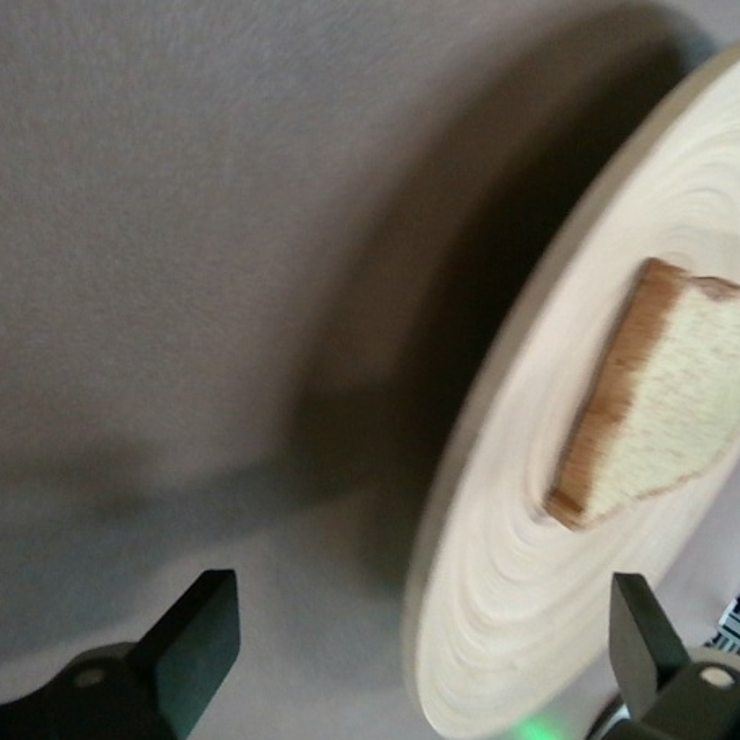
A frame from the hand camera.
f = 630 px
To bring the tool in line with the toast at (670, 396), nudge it right.
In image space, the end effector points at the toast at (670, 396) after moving up.
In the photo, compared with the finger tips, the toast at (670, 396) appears higher.
